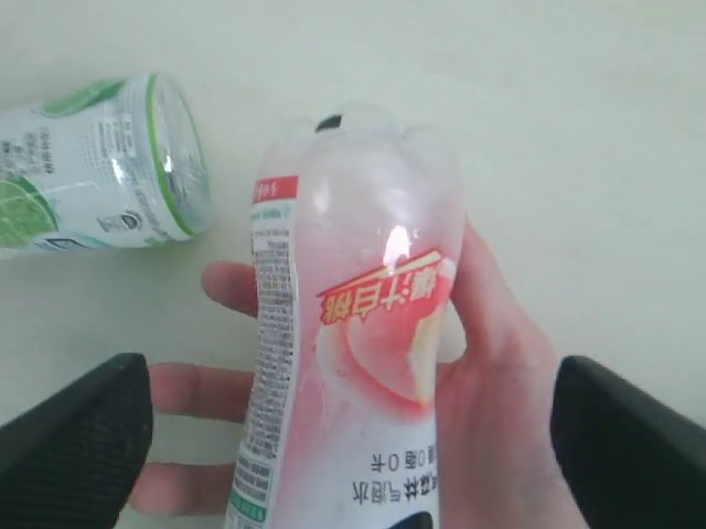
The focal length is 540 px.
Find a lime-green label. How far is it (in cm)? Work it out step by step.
Pixel: (102, 90)
Edge pixels: (44, 114), (123, 82)
Span in the image = sqrt((123 - 44)**2 + (114 - 82)**2) = 85 px
Real span ~ 3.3 cm
Depth = focal length * real span / span in the image = 540 * 3.3 / 85 = 21.0 cm
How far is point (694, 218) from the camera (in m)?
0.26
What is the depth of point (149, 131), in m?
0.21
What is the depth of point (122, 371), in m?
0.10
